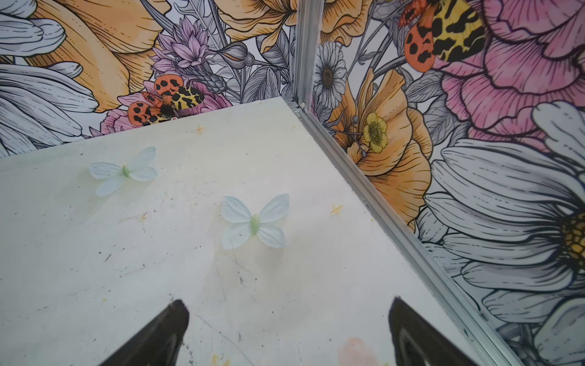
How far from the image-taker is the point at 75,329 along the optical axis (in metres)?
0.215

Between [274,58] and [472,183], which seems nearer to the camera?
[472,183]

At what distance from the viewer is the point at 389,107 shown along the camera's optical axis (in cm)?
31.2

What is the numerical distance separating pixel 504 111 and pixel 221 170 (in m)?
0.354

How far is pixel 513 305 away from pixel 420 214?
0.436ft

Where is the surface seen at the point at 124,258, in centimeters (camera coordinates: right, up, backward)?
(-20.5, -7.9, -25.8)

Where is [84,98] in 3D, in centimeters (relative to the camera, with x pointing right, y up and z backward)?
(-35.7, 15.3, -36.1)

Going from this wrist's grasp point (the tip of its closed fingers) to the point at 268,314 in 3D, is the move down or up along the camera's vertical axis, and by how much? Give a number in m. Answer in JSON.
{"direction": "down", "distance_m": 0.078}

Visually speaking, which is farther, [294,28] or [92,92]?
[294,28]

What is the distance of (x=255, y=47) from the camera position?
0.416 metres

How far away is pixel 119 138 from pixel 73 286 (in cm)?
25.2

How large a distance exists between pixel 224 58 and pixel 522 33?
16.43 inches

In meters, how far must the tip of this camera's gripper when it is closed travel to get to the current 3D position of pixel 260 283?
0.164

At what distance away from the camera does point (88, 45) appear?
31.8 centimetres

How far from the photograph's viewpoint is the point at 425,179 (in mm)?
294

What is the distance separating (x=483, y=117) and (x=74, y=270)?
0.491 meters

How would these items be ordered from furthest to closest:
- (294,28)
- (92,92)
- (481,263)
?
(294,28)
(92,92)
(481,263)

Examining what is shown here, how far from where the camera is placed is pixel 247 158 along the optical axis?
0.363 metres

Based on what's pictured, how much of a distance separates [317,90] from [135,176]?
1.310ft

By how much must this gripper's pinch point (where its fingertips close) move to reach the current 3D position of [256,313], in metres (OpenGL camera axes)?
(-0.033, -0.077, -0.134)

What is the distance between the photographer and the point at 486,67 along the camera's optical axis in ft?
0.652

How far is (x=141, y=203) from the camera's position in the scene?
0.999 feet

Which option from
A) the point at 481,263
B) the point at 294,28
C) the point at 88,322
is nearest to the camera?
the point at 88,322

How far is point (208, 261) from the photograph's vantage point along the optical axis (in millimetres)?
259

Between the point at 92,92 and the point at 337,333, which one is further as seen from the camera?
the point at 92,92

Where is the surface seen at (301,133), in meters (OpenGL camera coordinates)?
(0.028, 0.108, -0.406)

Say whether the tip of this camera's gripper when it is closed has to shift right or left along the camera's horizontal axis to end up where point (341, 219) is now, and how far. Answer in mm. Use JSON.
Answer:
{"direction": "right", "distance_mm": 80}
